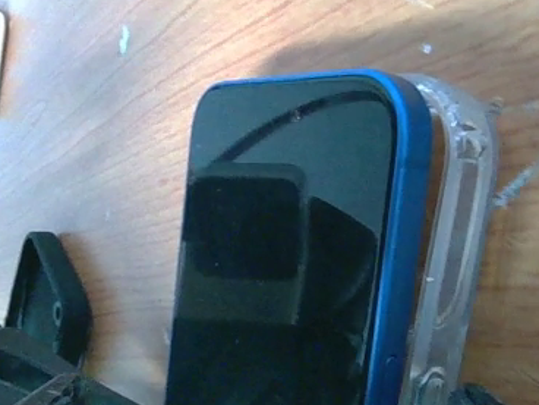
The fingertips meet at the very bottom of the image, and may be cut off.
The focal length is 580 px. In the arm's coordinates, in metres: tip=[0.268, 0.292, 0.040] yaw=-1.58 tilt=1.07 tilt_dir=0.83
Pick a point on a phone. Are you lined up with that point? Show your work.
Phone: pixel (309, 166)
Spot straight below the gripper: (324, 394)
Offset right in the picture ≈ 0.000 m
Offset up in the picture ≈ 0.042 m
Picture right, in the arm's axes = (cos(yaw), sin(yaw)) = (cos(-1.58), sin(-1.58)) = (-0.009, -1.000)
Picture up, in the arm's axes = (-sin(yaw), cos(yaw)) = (1.000, -0.009)
Move = offset right × picture right + offset up × picture up = 0.000 × (-0.009, -1.000) + 0.042 × (1.000, -0.009) = (0.042, 0.000) m
Target = tip + move = (0.268, 0.292) + (0.042, 0.000) = (0.310, 0.292) m
Distance to move = √(0.042² + 0.000²) = 0.042 m
Lined up (within 0.02 m)? 0.042 ≥ 0.02, so no
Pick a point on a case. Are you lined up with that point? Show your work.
Case: pixel (465, 132)
Spot straight below the gripper: (324, 394)
Offset right in the picture ≈ 0.026 m
Offset up in the picture ≈ 0.044 m
Picture right, in the arm's axes = (cos(yaw), sin(yaw)) = (cos(-1.58), sin(-1.58)) = (-0.009, -1.000)
Picture up, in the arm's axes = (-sin(yaw), cos(yaw)) = (1.000, -0.009)
Move = offset right × picture right + offset up × picture up = 0.026 × (-0.009, -1.000) + 0.044 × (1.000, -0.009) = (0.044, -0.026) m
Target = tip + move = (0.268, 0.292) + (0.044, -0.026) = (0.312, 0.266) m
Distance to move = √(0.044² + (-0.026)²) = 0.051 m
Lined up (within 0.02 m)? 0.051 ≥ 0.02, so no
